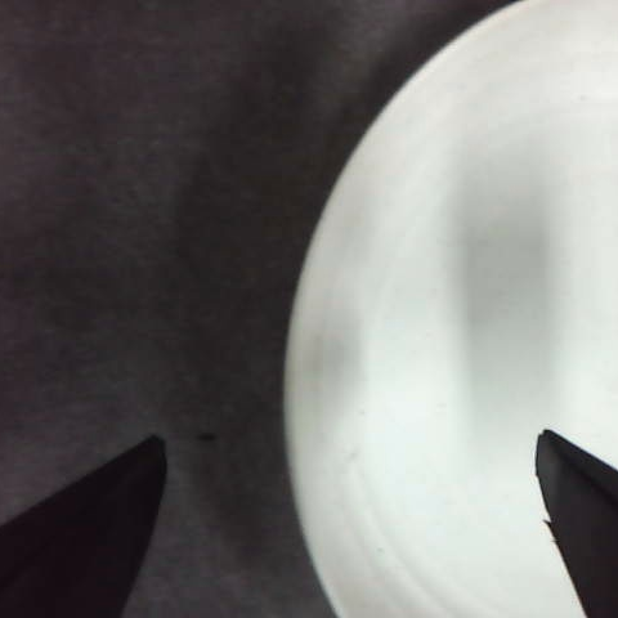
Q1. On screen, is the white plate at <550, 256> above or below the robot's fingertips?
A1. above

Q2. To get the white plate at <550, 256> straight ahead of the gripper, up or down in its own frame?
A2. up

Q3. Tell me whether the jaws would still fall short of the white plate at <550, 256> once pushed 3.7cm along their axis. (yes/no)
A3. yes

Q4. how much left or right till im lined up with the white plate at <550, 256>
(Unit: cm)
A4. right by 5.4

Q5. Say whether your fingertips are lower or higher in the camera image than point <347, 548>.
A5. higher

